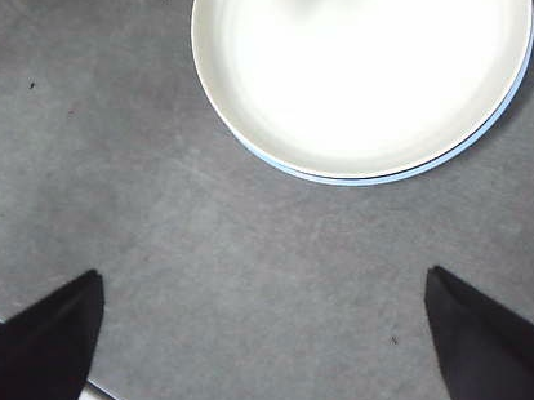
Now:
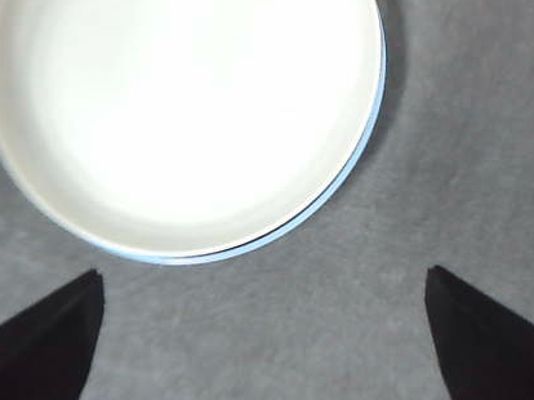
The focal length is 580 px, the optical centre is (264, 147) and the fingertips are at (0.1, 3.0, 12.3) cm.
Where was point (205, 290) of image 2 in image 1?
[342, 216]
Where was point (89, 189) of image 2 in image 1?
[258, 119]
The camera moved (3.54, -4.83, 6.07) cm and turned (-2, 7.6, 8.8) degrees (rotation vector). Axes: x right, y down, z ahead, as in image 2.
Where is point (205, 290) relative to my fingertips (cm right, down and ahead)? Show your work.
In image 1: (342, 216)
Lens distortion: small
With the camera's turn undone = (342, 216) rotated by (2, -7.6, -8.8) degrees = (273, 188)
Shift in y = 188 - 290 = -102 px
Pixels from centre = 188 - 147 = 41 px
Depth = (focal length * move down - pixels from centre * move ahead) / shift = (580 * (-4.83) - 41 * 6.07) / (-102) = (-2801.4 - 248.87) / (-102) = -3050.27 / (-102) = 29.9 cm
Right of the camera = (x - centre x) * depth / focal length = (205 - 264) * 29.9 / 580 = -3.0 cm
Down from the camera = (y - centre y) * depth / focal length = (290 - 147) * 29.9 / 580 = 7.4 cm
From the fingertips = (right, down, depth) - fingertips = (-3.0, 7.4, 29.9) - (0.1, 3.0, 12.3) = (-3.1, 4.4, 17.6) cm
If I closed now, would that point be between the fingertips? no
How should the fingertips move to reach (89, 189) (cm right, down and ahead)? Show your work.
In image 1: (258, 119)
Lens distortion: small
With the camera's turn undone = (258, 119) rotated by (2, -7.6, -8.8) degrees = (175, 106)
Shift in x = 175 - 89 = 86 px
Pixels from centre = 175 - 264 = -89 px
Depth = (focal length * move right - pixels from centre * move ahead) / shift = (580 * 3.54 - (-89) * 6.07) / 86 = (2053.2 - (-540.23)) / 86 = 2593.43 / 86 = 30.2 cm
Right of the camera = (x - centre x) * depth / focal length = (89 - 264) * 30.2 / 580 = -9.1 cm
Down from the camera = (y - centre y) * depth / focal length = (189 - 147) * 30.2 / 580 = 2.2 cm
From the fingertips = (right, down, depth) - fingertips = (-9.1, 2.2, 30.2) - (0.1, 3.0, 12.3) = (-9.2, -0.8, 17.9) cm
If I closed now, would that point be between the fingertips? no
